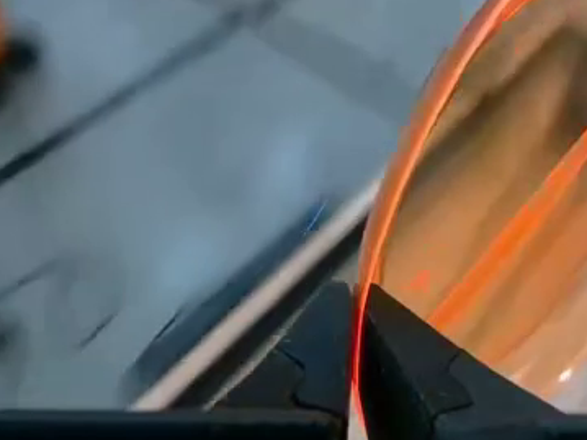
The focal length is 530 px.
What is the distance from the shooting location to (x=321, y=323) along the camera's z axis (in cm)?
8.3

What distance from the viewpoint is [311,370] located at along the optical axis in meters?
0.068

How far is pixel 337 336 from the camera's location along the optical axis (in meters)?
0.078

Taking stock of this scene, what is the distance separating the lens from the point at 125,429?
3.4 cm

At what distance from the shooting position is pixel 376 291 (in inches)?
3.85

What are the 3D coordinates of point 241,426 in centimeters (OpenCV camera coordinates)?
(-0.3, 1.3, 3.5)

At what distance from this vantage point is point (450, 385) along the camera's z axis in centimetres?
6.4

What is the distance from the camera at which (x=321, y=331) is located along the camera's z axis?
0.080 m

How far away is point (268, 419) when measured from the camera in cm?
3.6

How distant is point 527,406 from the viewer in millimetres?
59
